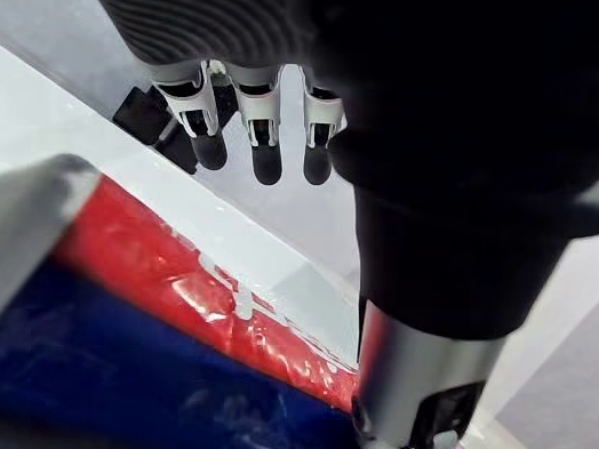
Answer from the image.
### Could you work out the distance between the point at (122, 269) and the tube seen at (176, 319)? Reply in plain English.
The distance of the point at (122, 269) from the tube seen at (176, 319) is about 1.9 centimetres.

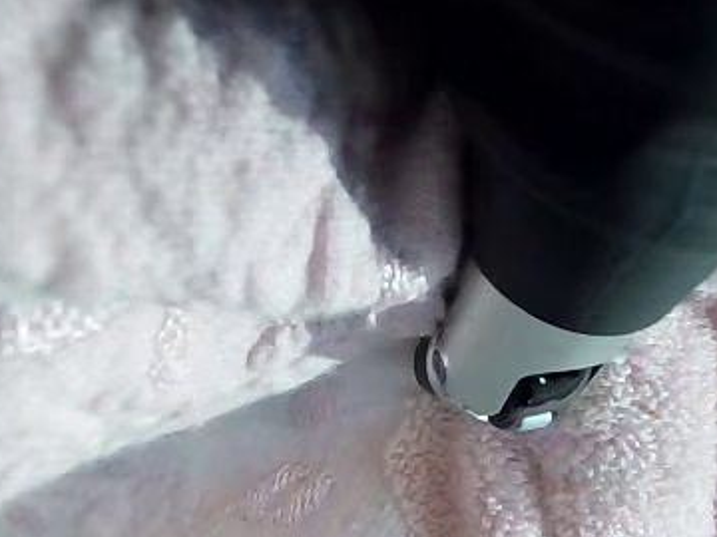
### Could you work out the distance between the pink folds seen at (110, 309) and the point at (534, 301)? Reply in plain English.
The distance of the pink folds seen at (110, 309) from the point at (534, 301) is about 5.7 centimetres.

